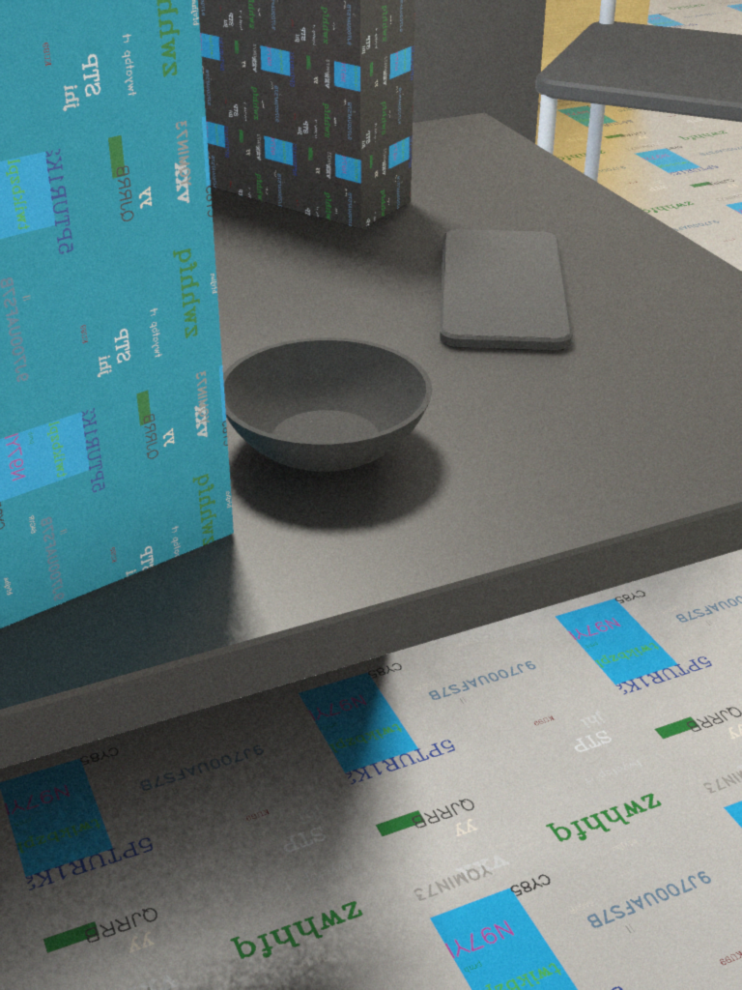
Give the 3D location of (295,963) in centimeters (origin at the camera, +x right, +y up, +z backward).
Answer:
(-7.5, -46.1, -128.8)

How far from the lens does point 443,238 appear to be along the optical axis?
860 millimetres

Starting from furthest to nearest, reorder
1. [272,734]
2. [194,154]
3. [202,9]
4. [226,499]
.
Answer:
[272,734] → [202,9] → [226,499] → [194,154]

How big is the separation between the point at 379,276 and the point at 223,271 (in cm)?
9.9

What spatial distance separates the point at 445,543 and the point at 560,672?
1.089 m

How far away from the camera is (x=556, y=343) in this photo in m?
0.741

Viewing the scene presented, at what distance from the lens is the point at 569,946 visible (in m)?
1.305

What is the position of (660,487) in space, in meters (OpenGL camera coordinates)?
(0.139, 0.003, -0.630)

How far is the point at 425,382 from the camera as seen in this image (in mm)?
646

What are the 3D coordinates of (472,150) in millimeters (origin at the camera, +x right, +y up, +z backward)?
(80, 269, -1021)

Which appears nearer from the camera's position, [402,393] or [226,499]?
[226,499]

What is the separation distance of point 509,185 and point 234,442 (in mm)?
397

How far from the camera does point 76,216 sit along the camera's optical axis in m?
0.475

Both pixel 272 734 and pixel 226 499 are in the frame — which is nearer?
pixel 226 499

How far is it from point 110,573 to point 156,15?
23.0 centimetres

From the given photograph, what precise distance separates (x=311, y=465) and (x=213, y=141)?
40.3 centimetres

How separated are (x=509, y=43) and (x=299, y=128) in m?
2.131

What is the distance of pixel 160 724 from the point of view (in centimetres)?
156.2

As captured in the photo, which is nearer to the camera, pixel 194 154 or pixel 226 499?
pixel 194 154

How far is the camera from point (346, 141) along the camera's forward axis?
33.91 inches

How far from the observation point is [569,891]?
1361 millimetres

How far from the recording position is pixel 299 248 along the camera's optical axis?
2.829ft

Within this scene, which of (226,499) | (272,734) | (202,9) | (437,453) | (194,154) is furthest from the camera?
(272,734)
